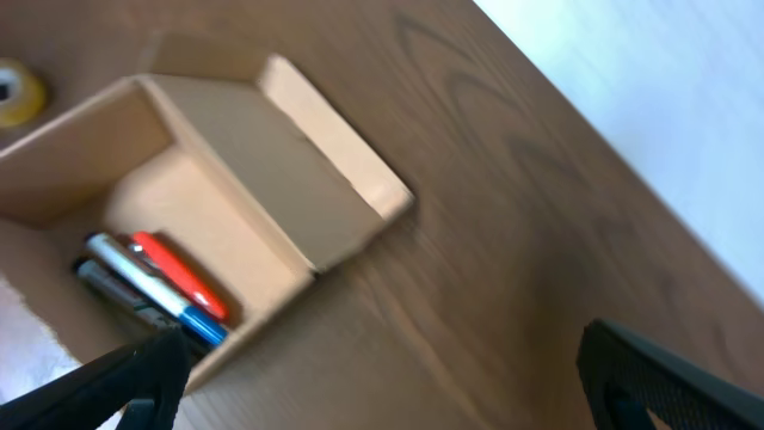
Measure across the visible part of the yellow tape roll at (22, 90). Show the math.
Real size ≈ 5.3 cm
Edge pixels: (22, 65), (22, 122)
Size in the image = 122 - 65 = 57 px
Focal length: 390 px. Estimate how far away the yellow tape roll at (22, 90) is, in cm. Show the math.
Depth = focal length · real size / size in the image = 390 · 5.3 / 57 = 36.3 cm
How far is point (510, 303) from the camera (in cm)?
39.2
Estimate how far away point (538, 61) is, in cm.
45.0
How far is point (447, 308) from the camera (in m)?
0.378
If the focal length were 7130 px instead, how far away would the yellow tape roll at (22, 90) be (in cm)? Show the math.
Depth = focal length · real size / size in the image = 7130 · 5.3 / 57 = 663.0 cm
